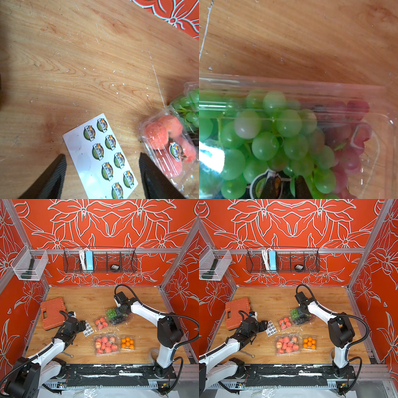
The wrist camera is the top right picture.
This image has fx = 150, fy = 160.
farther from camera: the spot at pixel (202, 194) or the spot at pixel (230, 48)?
spot at pixel (230, 48)

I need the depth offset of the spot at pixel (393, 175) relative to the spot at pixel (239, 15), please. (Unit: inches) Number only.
1.7

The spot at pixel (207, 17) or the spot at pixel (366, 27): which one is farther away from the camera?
spot at pixel (366, 27)

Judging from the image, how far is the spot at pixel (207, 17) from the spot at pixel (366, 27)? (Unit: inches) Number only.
8.0

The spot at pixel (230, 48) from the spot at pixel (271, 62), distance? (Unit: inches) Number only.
2.0

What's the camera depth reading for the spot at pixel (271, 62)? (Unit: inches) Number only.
7.0

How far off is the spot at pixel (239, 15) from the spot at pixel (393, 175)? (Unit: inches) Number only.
11.1

